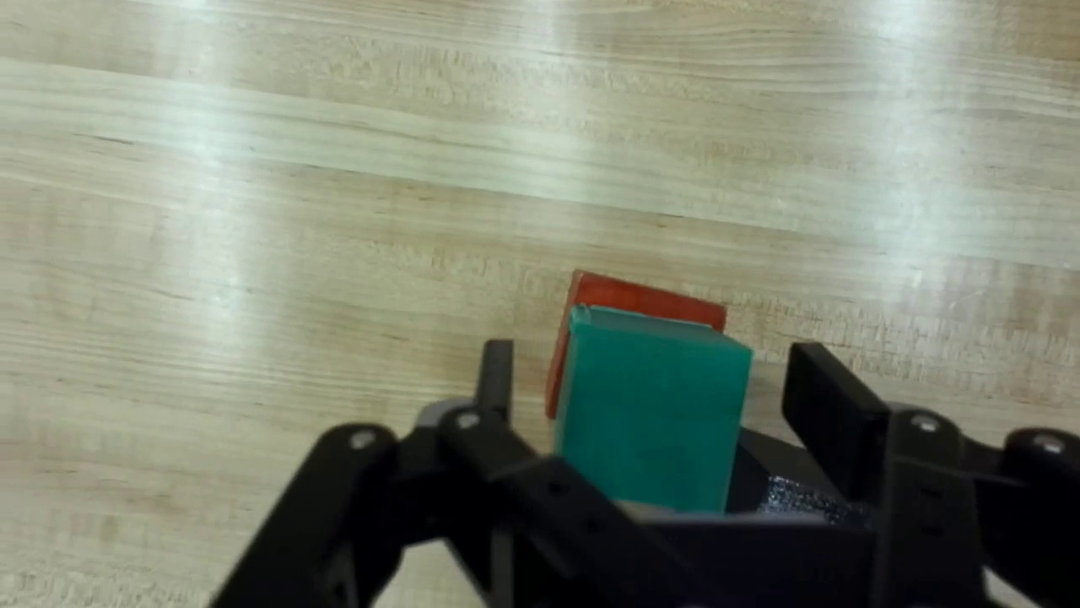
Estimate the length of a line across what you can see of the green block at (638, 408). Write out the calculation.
Physical span ~ 4.8 cm
Endpoints: (560, 394), (739, 426)
Span in pixels = sqrt((739 - 560)**2 + (426 - 394)**2) = 182 px
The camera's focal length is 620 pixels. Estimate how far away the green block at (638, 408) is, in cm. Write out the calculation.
Depth = focal length * physical span / span in pixels = 620 * 4.8 / 182 = 16.4 cm
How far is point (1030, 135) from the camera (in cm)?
24.1
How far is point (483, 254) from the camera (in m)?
0.25
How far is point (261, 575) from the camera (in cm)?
8.1
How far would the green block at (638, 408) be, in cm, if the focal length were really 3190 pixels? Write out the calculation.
Depth = focal length * physical span / span in pixels = 3190 * 4.8 / 182 = 84.1 cm
